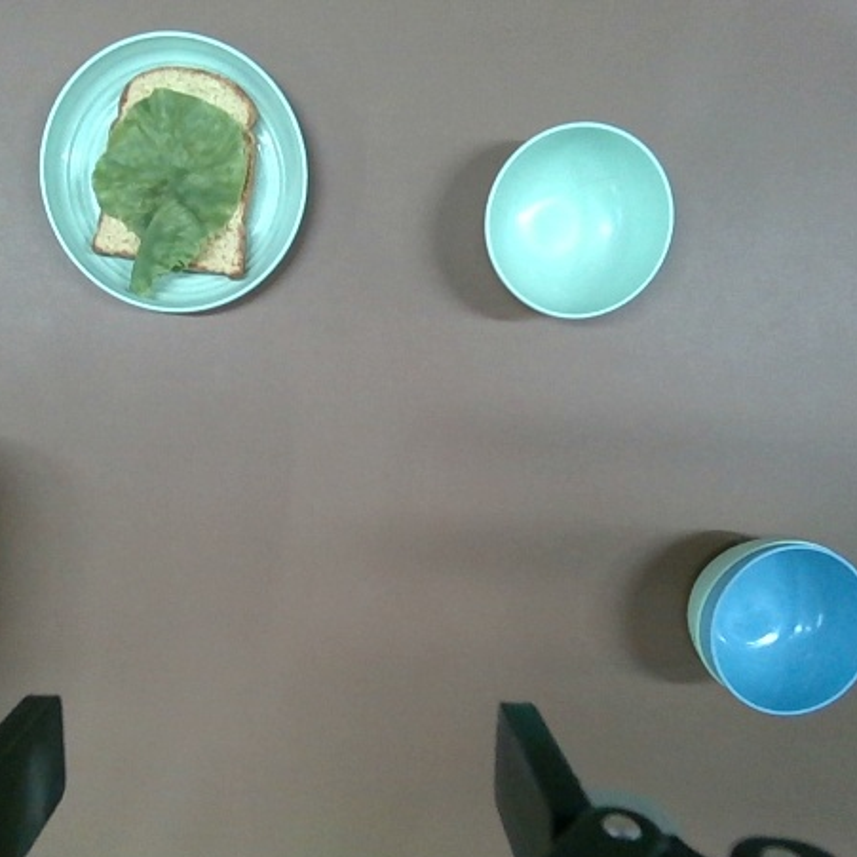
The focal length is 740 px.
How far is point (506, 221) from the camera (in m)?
0.554
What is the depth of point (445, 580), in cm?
62.7
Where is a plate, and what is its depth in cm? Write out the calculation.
Pixel: (86, 105)
Opposite edges: (40, 172), (306, 172)
Span in the image = 306 - 40 = 266 px
True span: about 19.9 cm
Depth = focal length * true span / span in the image = 740 * 19.9 / 266 = 55.4 cm
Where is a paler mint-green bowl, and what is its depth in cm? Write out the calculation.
Pixel: (580, 209)
Opposite edges: (579, 122), (579, 318)
Span in the image = 318 - 122 = 196 px
True span: about 13.6 cm
Depth = focal length * true span / span in the image = 740 * 13.6 / 196 = 51.3 cm
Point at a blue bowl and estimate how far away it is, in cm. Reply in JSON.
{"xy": [783, 618], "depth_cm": 61.0}
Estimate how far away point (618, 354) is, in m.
0.593
